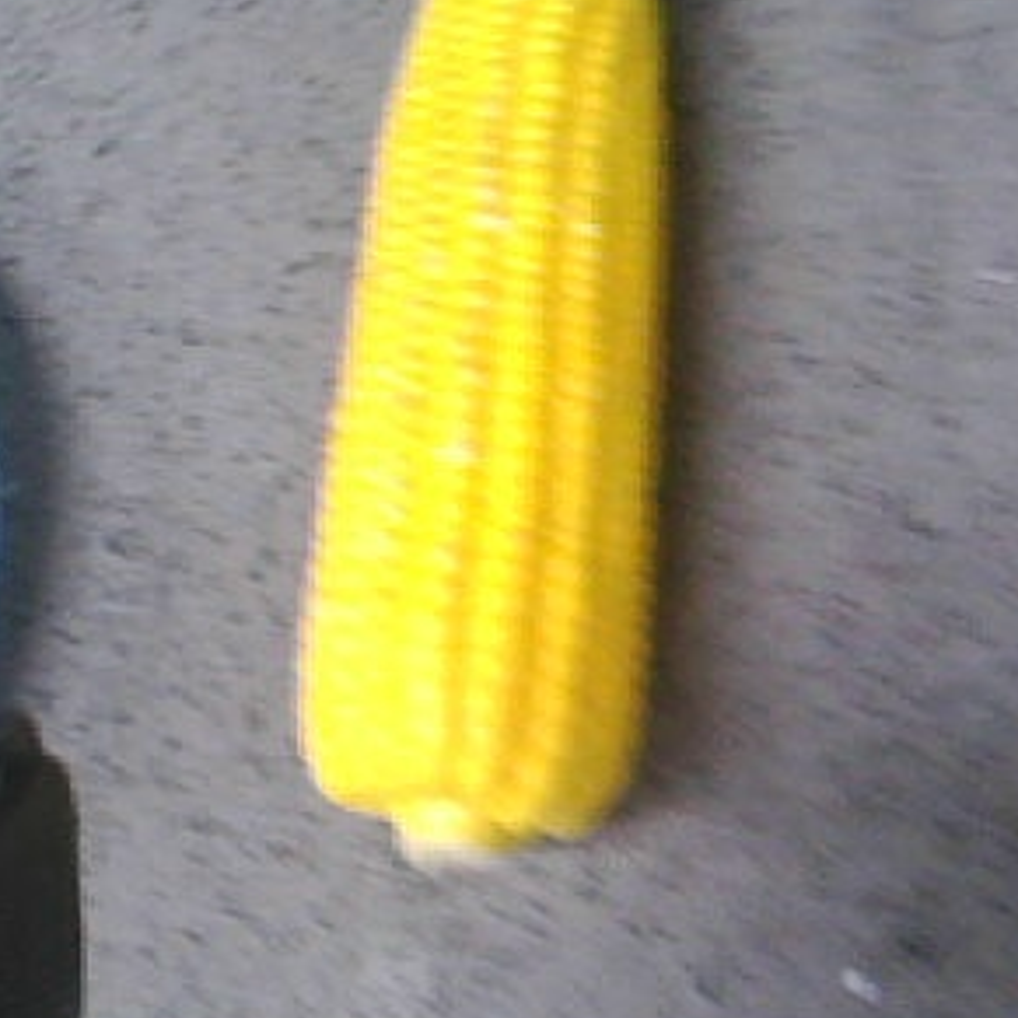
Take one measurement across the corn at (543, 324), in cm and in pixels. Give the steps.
Actual span ~ 4.8 cm
Endpoints: (350, 314), (657, 330)
Apparent span = sqrt((657 - 350)**2 + (330 - 314)**2) = 307 px
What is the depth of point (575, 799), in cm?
24.1
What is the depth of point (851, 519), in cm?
27.9
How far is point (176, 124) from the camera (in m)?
0.341
